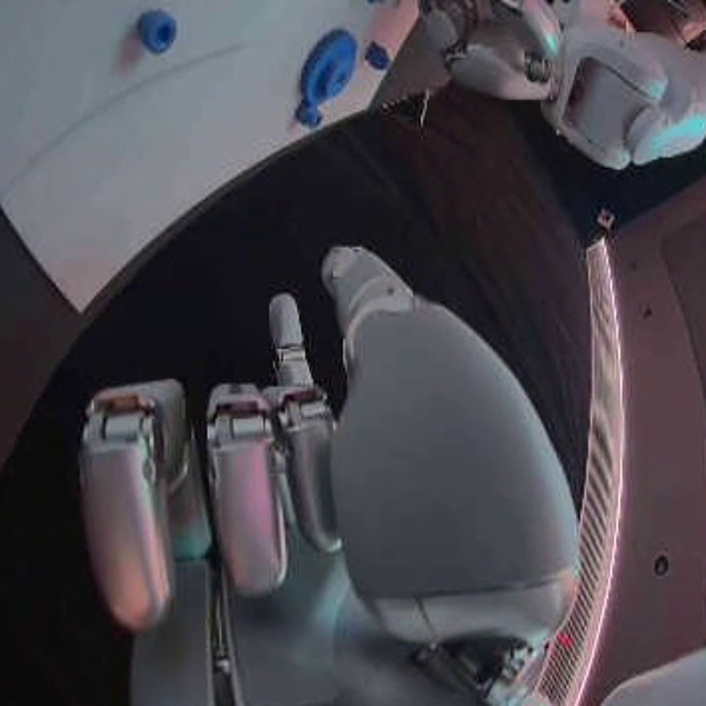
Input: what is distance of point <495, 194> to the camera
Output: 120.5 centimetres.
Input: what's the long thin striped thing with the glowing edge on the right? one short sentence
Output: It's a curved, ribbed strip with a bright pinkish glow along its edge.
Input: From where this photo was taken, how far away is the spot located at <326, 70>?
Output: 18.1 centimetres.
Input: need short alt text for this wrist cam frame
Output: Grey robot hand near blue parts on a white surface
Input: Is point <569, 357> less than 200 centimetres away from where the picture was taken? (yes/no)
Output: Yes.
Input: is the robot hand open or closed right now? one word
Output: Open
